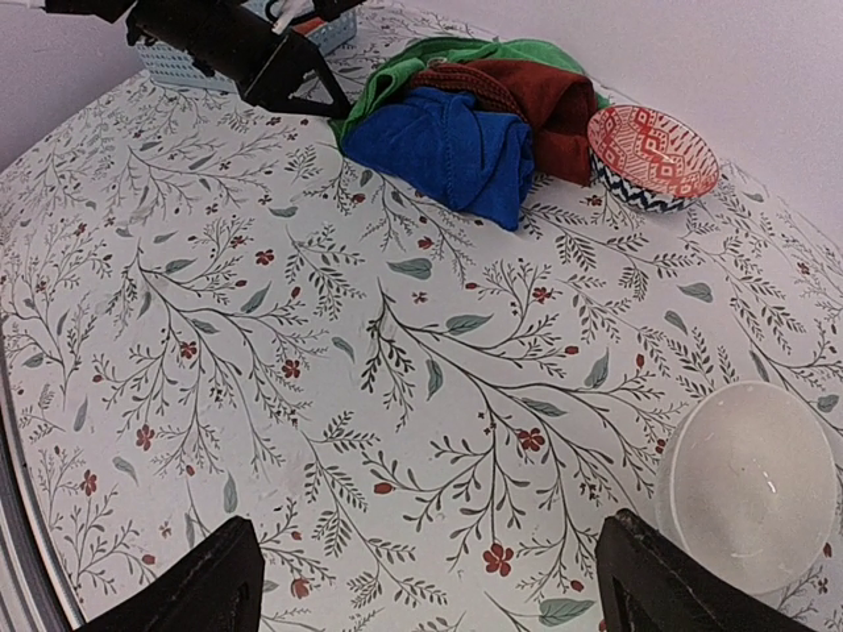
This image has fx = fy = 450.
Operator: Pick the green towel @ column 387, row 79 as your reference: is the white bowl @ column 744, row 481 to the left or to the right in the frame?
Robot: right
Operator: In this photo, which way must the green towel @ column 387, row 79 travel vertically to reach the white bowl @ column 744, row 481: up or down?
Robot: down
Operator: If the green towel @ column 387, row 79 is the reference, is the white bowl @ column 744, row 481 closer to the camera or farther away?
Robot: closer
